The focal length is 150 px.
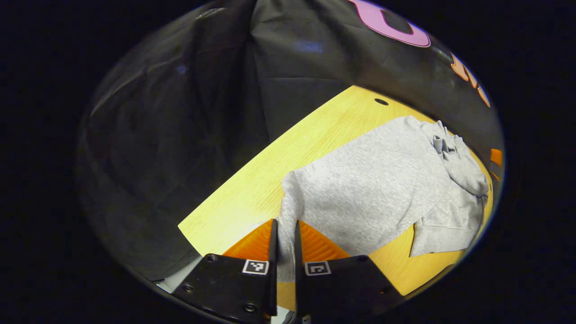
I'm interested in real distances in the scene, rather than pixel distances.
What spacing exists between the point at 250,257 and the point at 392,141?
28.6 cm

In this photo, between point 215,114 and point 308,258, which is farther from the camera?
point 215,114

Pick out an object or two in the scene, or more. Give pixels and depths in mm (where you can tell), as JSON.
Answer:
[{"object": "grey sweatshirt", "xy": [378, 189], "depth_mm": 153}, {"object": "sleeve", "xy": [454, 157]}, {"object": "yellow wooden table", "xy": [261, 180], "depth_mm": 178}]

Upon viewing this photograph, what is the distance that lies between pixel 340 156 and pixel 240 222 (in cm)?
16.0

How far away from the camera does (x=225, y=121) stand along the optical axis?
46.5cm

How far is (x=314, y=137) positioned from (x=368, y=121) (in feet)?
0.503

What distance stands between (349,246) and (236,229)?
0.119 meters

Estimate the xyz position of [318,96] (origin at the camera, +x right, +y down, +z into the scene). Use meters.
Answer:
(0.128, -0.319, 0.530)

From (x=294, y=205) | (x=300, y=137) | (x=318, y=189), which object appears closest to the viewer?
(x=294, y=205)

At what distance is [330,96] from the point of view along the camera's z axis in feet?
1.700

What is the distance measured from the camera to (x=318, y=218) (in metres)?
0.138

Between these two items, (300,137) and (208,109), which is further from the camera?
(208,109)

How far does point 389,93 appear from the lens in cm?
40.1

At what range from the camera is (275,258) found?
7.5 cm

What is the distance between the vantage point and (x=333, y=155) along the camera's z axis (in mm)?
196

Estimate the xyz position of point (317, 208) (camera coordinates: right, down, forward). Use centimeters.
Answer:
(3.1, 5.4, 14.7)

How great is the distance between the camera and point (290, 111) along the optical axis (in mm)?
601

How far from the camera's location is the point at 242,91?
46.7 cm
